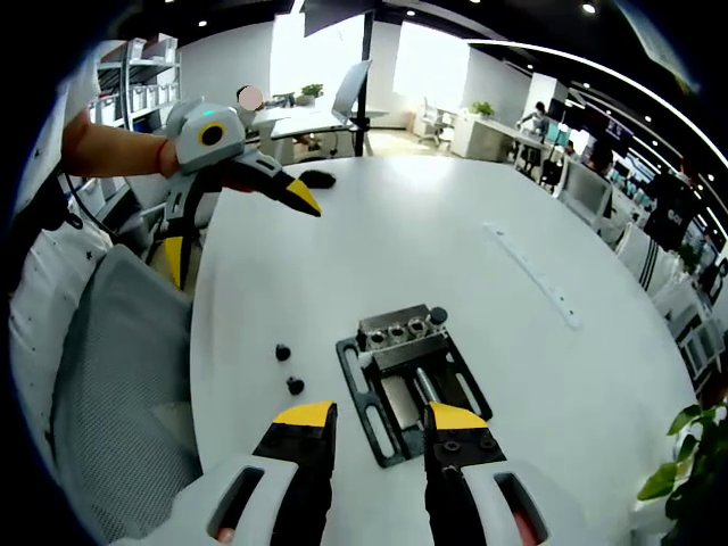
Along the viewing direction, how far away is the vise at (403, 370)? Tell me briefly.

About 22.6 cm from the camera.

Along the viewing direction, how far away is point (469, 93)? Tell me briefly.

About 350.0 cm from the camera.

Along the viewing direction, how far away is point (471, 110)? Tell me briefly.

About 315.2 cm from the camera.

